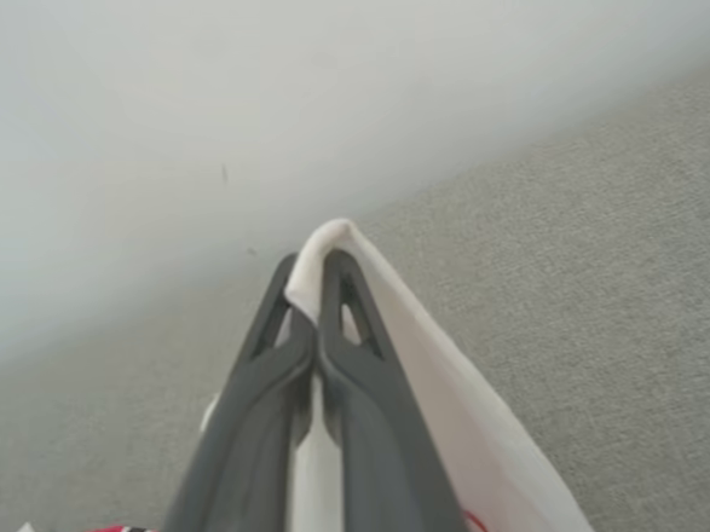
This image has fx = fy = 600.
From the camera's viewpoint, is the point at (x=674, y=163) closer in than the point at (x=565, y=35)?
Yes.
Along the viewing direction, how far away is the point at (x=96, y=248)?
556 millimeters.
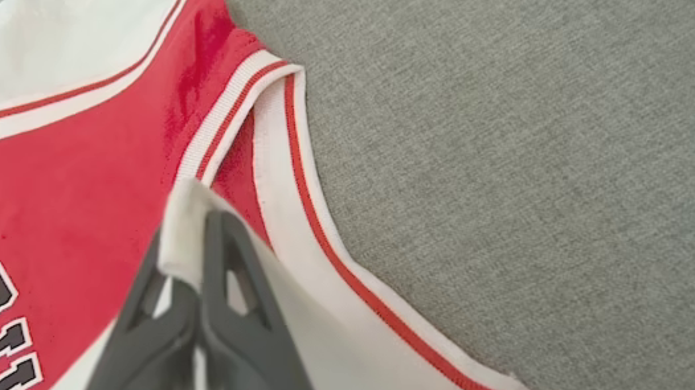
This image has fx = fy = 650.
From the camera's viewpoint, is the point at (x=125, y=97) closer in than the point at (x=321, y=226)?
No.
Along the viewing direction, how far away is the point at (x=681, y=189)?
184 millimeters.
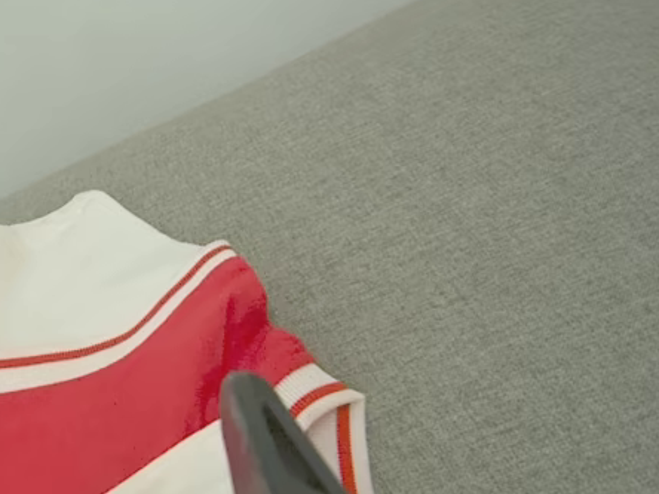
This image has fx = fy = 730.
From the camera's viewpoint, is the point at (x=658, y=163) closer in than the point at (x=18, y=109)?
Yes.
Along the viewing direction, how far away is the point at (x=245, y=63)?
543 millimeters.
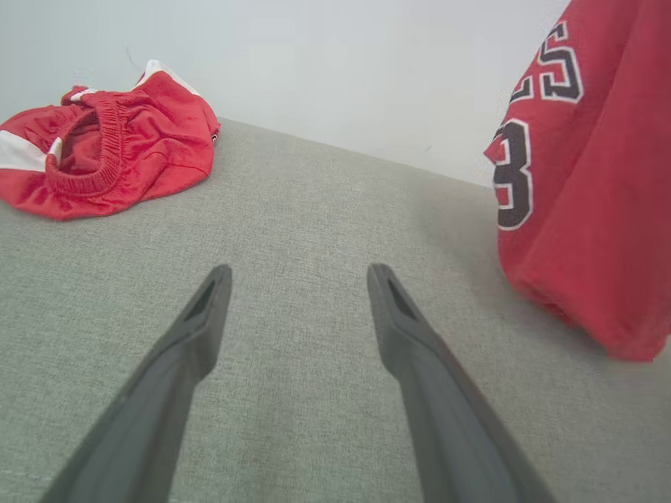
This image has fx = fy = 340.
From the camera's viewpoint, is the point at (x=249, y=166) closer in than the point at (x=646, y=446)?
No.
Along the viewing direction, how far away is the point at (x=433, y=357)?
76 millimeters.
